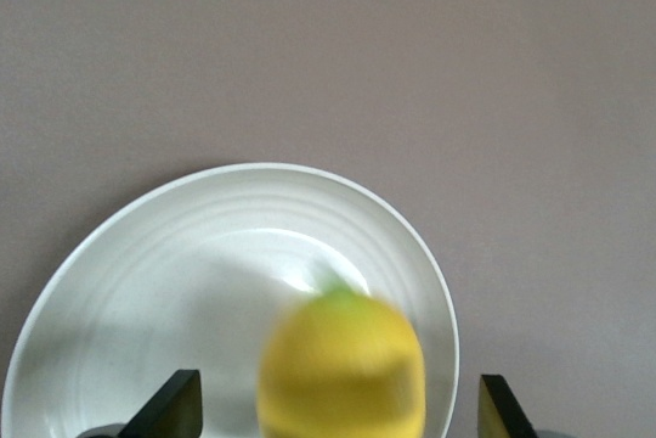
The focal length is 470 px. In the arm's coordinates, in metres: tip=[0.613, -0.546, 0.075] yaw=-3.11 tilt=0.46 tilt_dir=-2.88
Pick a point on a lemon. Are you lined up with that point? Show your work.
Lemon: pixel (339, 393)
Spot straight below the gripper: (335, 391)
Offset right in the image ≈ 0.001 m
Offset up in the image ≈ -0.001 m
Image right, in the arm's axes = (cos(yaw), sin(yaw)) = (cos(-3.11), sin(-3.11)) = (-1.000, -0.032)
Image up, in the arm's axes = (-sin(yaw), cos(yaw)) = (0.032, -1.000)
Move = offset right × image right + offset up × image up = 0.001 × (-1.000, -0.032) + (-0.001) × (0.032, -1.000) = (-0.001, 0.001) m
Goal = tip + move = (0.613, -0.546) + (-0.001, 0.001) = (0.612, -0.545) m
Length of the move = √((-0.001)² + 0.001²) = 0.001 m
Lined up (within 0.02 m)? 0.001 < 0.02, so yes
